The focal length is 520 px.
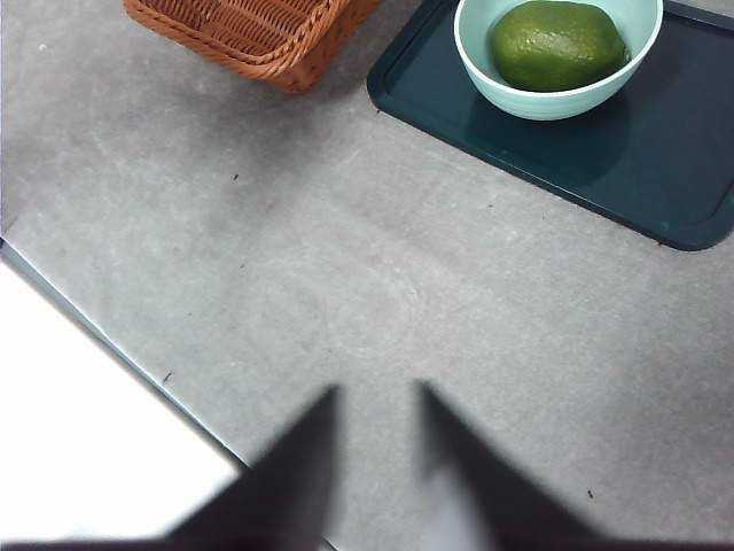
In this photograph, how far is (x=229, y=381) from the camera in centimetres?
34.6

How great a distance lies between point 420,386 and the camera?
0.314 m

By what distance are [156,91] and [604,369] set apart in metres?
0.424

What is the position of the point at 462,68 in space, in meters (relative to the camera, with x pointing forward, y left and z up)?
(0.389, -0.065, 0.154)

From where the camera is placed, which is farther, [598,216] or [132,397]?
[132,397]

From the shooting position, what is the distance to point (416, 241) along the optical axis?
34.8 cm

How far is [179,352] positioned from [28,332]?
0.138 meters

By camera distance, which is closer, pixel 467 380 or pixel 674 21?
pixel 467 380

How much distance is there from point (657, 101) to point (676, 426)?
205mm

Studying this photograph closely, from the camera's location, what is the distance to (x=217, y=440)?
1.105ft

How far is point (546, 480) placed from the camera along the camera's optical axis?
28.0cm

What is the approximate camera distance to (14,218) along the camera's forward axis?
1.473 ft

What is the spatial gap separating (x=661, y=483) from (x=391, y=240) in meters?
0.207

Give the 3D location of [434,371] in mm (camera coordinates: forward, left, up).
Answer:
(315, -35, -59)

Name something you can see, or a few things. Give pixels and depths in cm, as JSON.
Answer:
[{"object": "dark tray", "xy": [642, 161], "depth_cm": 32.6}, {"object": "teal bowl", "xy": [548, 100], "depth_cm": 29.8}, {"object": "dark green avocado", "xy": [557, 45], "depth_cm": 31.5}]

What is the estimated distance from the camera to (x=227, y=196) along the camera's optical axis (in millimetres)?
401

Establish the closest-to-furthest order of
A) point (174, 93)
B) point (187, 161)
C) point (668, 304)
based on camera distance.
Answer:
1. point (668, 304)
2. point (187, 161)
3. point (174, 93)

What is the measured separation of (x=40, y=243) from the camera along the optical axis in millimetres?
431
